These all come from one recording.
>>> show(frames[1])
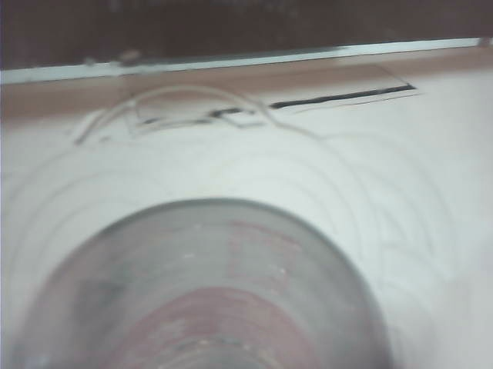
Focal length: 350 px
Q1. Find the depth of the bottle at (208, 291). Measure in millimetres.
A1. 248

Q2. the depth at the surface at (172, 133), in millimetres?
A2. 367

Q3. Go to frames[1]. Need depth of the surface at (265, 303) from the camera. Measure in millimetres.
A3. 245

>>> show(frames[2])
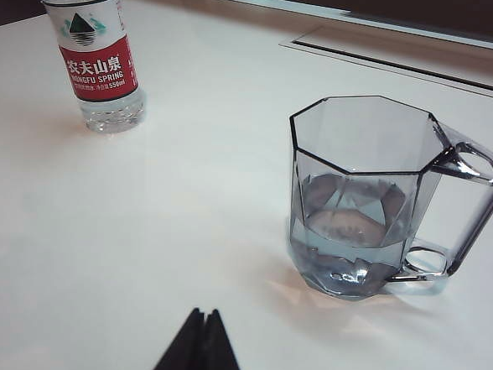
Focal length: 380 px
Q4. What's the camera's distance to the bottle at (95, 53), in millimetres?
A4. 349

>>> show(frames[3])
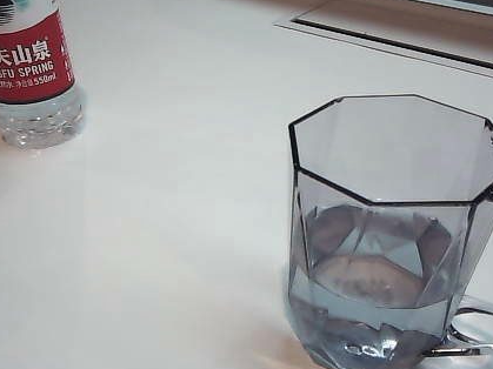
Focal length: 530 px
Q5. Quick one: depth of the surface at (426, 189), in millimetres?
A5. 246

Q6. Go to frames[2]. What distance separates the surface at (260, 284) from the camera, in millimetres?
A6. 253

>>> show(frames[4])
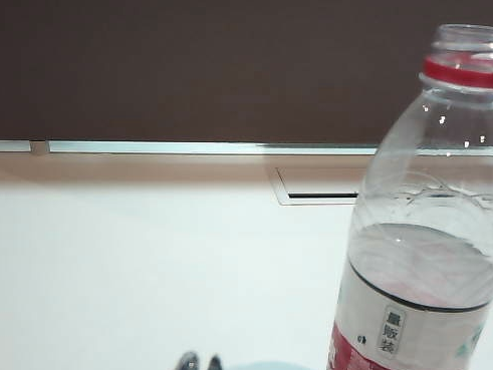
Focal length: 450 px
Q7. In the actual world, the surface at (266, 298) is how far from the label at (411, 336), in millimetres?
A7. 201

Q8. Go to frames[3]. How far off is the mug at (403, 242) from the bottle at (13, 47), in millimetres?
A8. 289

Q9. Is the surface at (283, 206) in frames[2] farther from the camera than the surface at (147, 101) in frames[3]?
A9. No

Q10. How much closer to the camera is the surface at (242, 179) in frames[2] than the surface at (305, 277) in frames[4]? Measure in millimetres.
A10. 67

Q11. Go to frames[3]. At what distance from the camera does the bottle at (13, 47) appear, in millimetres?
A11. 354

